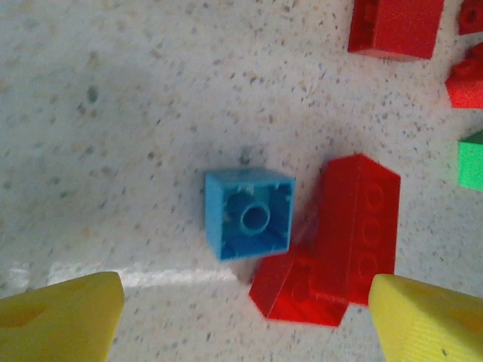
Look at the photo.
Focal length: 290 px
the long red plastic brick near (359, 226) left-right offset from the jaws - right 4.8 cm
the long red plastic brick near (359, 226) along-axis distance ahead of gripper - 3.5 cm
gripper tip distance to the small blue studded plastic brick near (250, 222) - 3.2 cm
